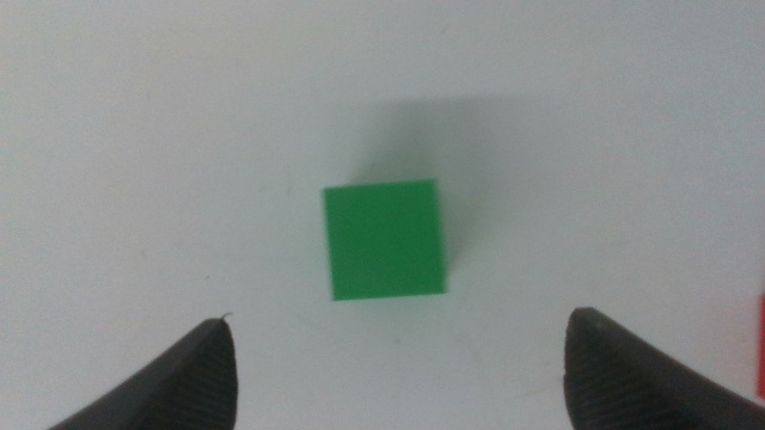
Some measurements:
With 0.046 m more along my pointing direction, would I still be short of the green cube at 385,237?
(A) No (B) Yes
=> B
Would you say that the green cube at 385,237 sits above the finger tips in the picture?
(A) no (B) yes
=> B
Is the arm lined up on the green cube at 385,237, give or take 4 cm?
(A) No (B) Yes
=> B
